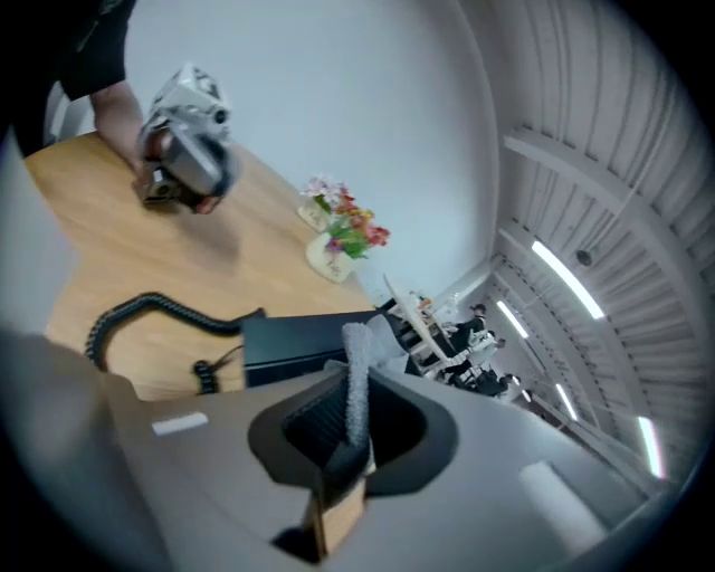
Q: distance between the grey cloth near (355, 375) and the surface at (399, 249)? Reply in plain English.
=> A string stretched from the grey cloth near (355, 375) to the surface at (399, 249) would measure 209 centimeters.
Q: distance between the surface at (399, 200) and the surface at (488, 168)? Reply in plain English.
=> A string stretched from the surface at (399, 200) to the surface at (488, 168) would measure 127 centimeters.
Q: distance between the surface at (461, 145) and the surface at (241, 221)? Reply in plain English.
=> A string stretched from the surface at (461, 145) to the surface at (241, 221) would measure 198 centimeters.
Q: distance between the surface at (488, 230) and the surface at (492, 296)? Reply in plain English.
=> A string stretched from the surface at (488, 230) to the surface at (492, 296) would measure 256 centimeters.
Guess how far the grey cloth near (355, 375) is from the lens. Reply in plain English.
=> Along the camera's viewing axis, the grey cloth near (355, 375) is 9 centimeters out.
How far into the scene is the surface at (399, 249), counting from the camera? Reply in plain English.
=> In camera coordinates, the surface at (399, 249) has a depth of 206 centimeters.
What's the distance from my viewpoint to the surface at (399, 200)? Reply in plain English.
=> Looking through the camera, the surface at (399, 200) is about 152 centimeters away.
